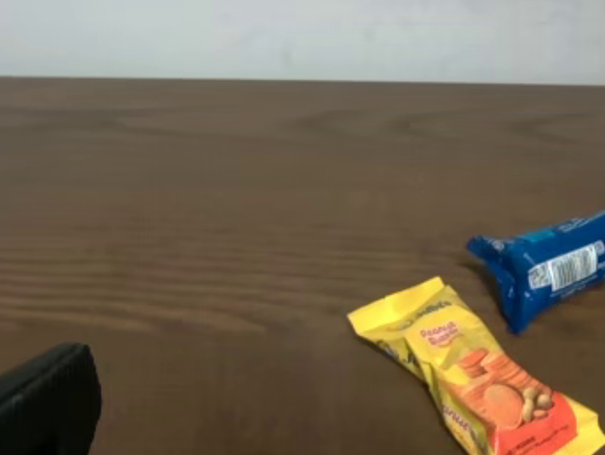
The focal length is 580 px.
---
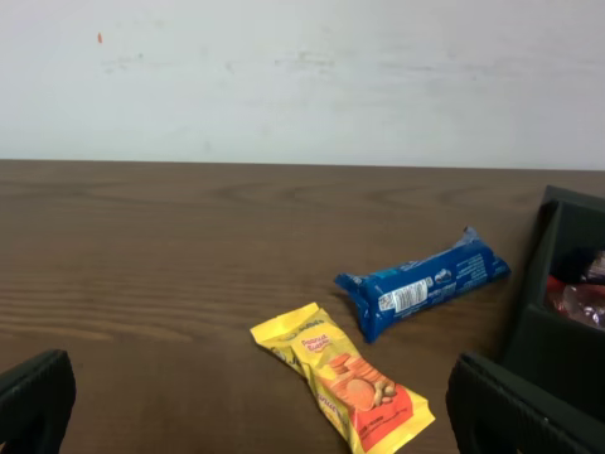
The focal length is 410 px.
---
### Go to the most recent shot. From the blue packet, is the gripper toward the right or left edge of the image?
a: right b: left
b: left

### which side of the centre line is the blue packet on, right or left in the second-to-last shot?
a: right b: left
a: right

